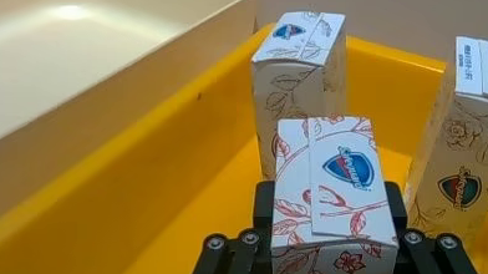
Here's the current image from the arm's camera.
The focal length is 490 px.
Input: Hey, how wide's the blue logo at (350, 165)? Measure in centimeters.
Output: approximately 1.4 cm
